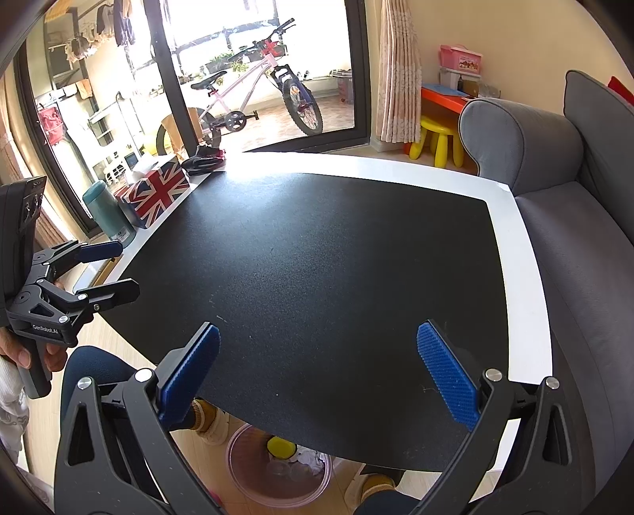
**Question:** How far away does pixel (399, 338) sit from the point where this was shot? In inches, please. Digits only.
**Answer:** 9.8

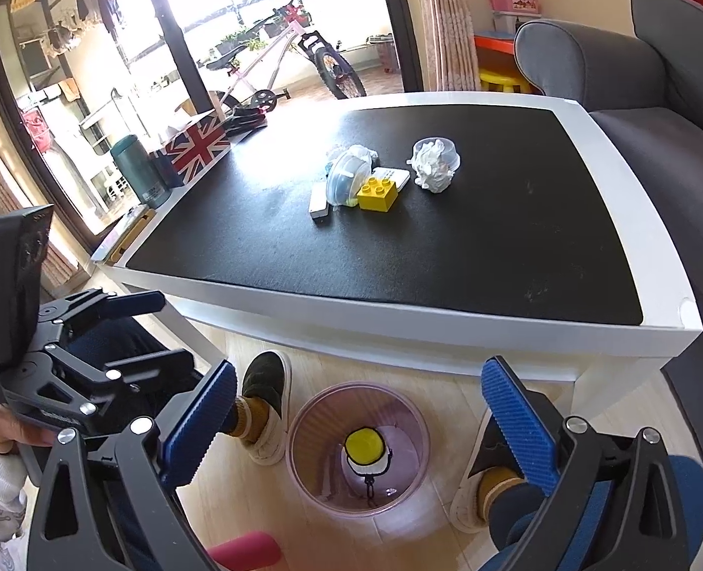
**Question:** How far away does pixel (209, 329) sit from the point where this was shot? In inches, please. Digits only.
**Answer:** 34.5

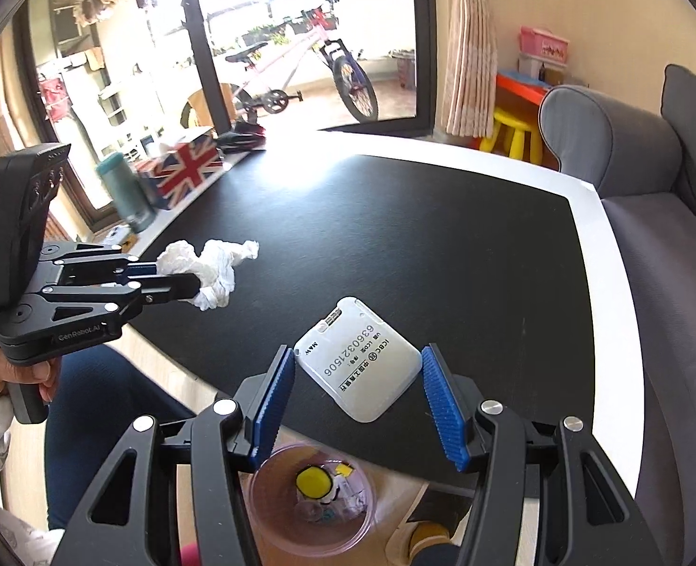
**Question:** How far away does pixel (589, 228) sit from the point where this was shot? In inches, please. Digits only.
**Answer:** 12.6

